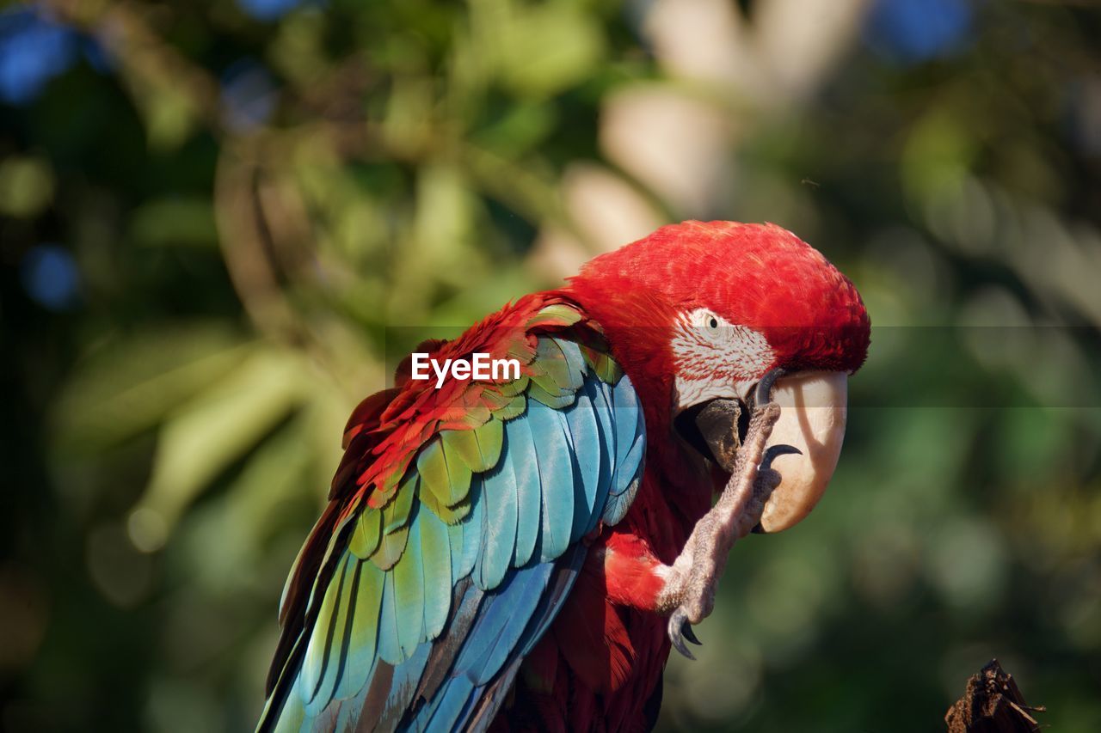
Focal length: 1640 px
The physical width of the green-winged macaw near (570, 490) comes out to 185 millimeters.
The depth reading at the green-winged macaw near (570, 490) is 768 millimeters.
